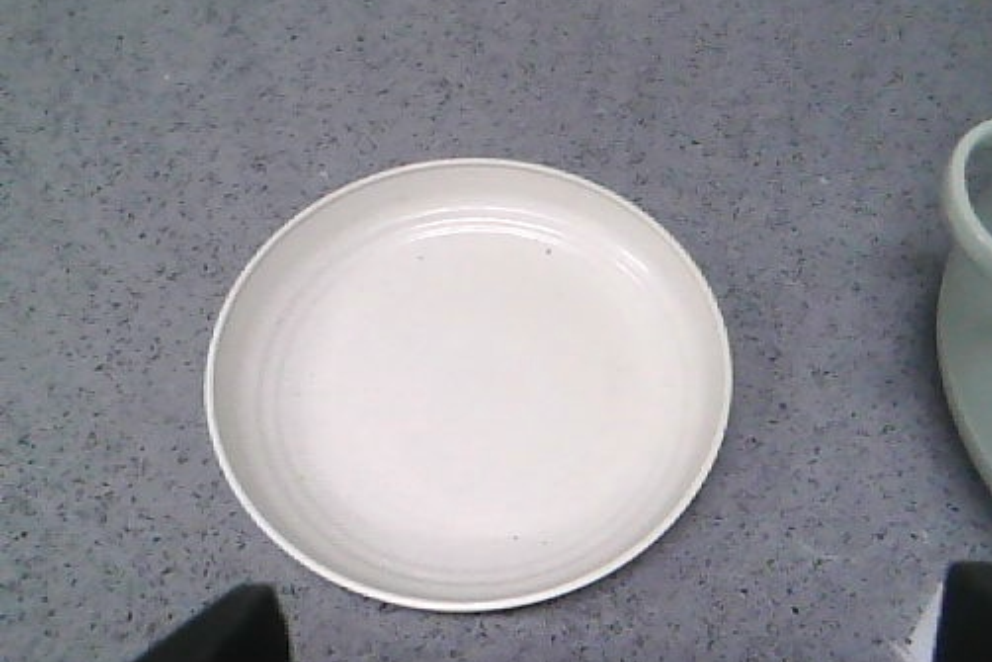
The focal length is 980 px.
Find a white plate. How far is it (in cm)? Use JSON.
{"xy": [471, 376], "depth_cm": 39.1}
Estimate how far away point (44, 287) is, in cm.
40.6
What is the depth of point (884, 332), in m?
0.428
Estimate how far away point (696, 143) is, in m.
0.473
